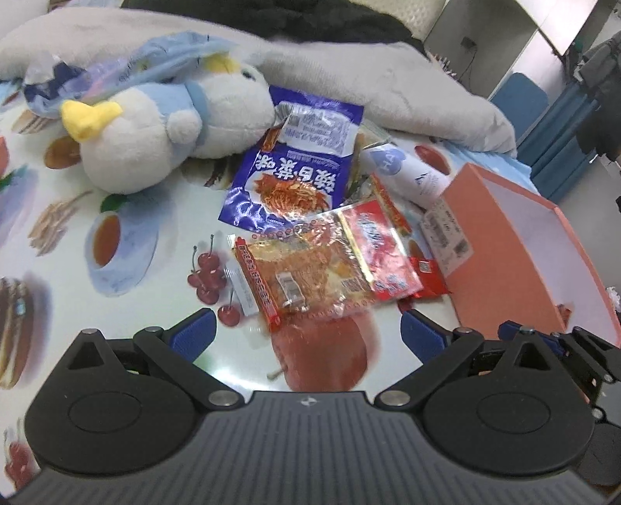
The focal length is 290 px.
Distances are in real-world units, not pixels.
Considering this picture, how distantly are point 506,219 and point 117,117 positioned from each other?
0.369 metres

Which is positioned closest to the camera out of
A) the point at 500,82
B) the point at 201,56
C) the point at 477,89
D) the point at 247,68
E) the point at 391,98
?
the point at 201,56

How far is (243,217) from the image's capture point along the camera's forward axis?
27.6 cm

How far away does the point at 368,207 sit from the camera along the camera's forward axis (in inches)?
11.94

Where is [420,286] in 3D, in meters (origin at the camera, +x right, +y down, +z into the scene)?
(0.112, 0.042, 0.279)

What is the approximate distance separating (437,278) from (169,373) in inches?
12.49

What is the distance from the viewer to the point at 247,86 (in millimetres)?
258

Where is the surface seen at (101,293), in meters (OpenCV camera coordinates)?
(-0.162, 0.039, 0.182)

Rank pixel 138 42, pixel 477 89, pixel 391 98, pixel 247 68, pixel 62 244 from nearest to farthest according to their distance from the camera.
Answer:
pixel 62 244
pixel 247 68
pixel 138 42
pixel 391 98
pixel 477 89

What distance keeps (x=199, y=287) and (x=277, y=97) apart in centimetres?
22.0

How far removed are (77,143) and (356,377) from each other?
389mm

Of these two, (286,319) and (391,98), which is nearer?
(286,319)

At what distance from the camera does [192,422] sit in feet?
0.161

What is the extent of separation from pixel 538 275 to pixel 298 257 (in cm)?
23.1

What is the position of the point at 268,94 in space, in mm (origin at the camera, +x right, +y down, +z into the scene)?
(-45, -162, 283)

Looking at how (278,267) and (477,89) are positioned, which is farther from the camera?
(477,89)

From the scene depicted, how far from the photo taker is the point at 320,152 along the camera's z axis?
11.72 inches

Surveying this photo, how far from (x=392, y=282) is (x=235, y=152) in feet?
0.683

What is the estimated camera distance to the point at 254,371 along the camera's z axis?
0.197m

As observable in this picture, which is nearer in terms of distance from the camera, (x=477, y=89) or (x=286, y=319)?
(x=286, y=319)

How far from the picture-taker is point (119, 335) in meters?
0.171

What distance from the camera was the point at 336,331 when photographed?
0.792ft

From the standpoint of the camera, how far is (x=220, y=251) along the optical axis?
250 mm
